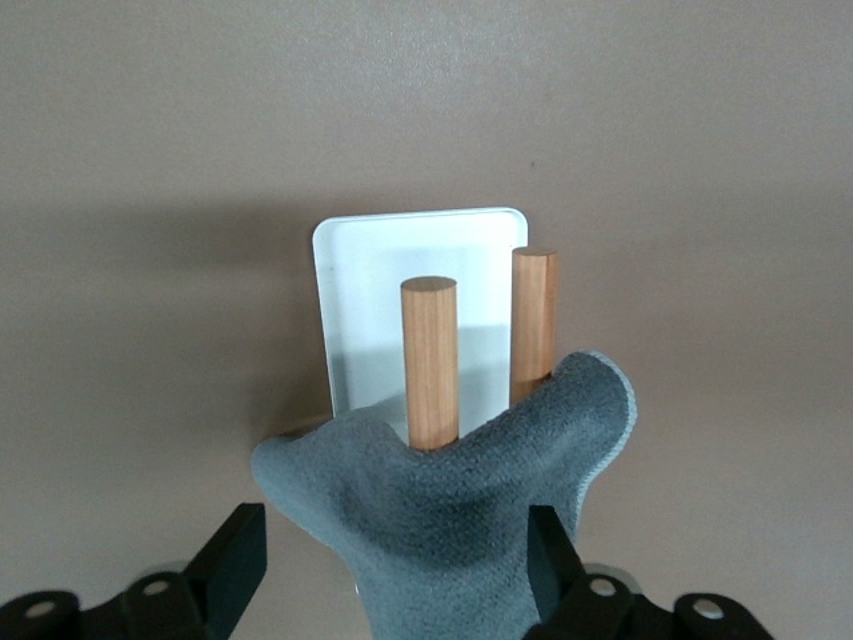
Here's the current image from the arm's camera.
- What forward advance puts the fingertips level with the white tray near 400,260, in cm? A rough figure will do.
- Around 10cm to go.
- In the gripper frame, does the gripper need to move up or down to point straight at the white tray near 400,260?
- You'd move up.
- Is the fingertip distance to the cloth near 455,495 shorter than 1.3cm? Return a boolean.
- False
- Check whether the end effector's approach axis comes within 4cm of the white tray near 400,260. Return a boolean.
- False
